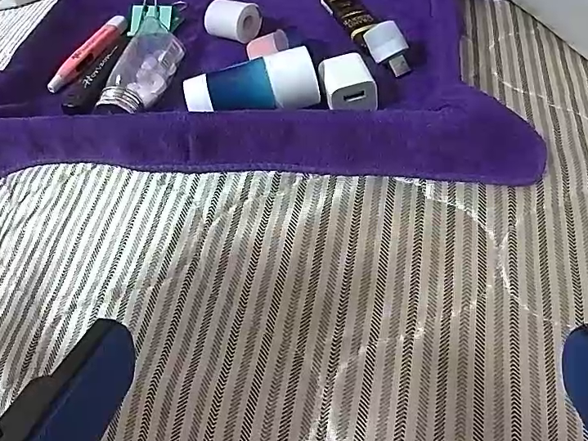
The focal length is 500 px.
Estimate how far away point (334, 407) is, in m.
0.198
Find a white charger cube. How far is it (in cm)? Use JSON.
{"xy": [345, 75], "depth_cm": 28.2}
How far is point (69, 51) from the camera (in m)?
0.369
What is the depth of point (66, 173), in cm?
29.6
